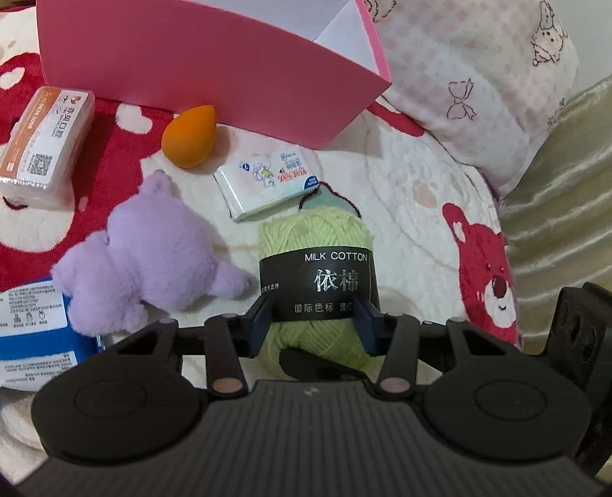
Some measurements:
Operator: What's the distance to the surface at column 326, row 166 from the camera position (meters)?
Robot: 0.273 meters
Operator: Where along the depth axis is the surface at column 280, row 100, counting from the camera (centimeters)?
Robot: 20.9 centimeters
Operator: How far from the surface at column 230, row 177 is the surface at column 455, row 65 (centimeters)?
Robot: 36.8 centimeters
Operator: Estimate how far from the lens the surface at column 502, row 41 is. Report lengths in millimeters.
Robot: 285 millimeters
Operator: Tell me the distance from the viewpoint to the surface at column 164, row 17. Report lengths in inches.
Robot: 4.7 inches
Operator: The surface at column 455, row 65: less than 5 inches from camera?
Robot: no
